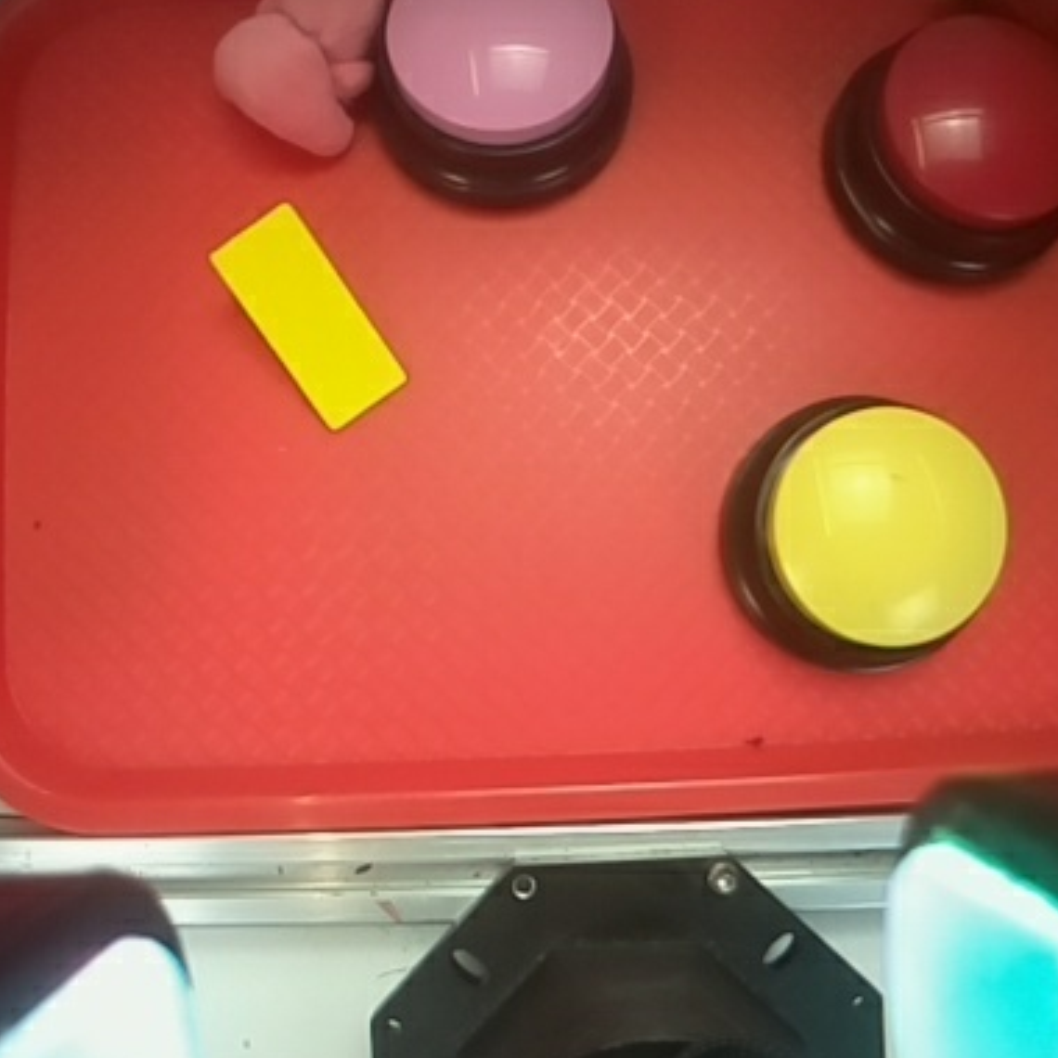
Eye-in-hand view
**Question:** If a line-scan sensor read this frame column by column starting from the right edge, which would it capture first, the button at (878,527) or the wedge at (307,316)?
**Answer:** The button

**Question:** If this image were rotated a full 360 degrees, on which side of the button at (878,527) would the wedge at (307,316) be, right or left?
**Answer:** Left

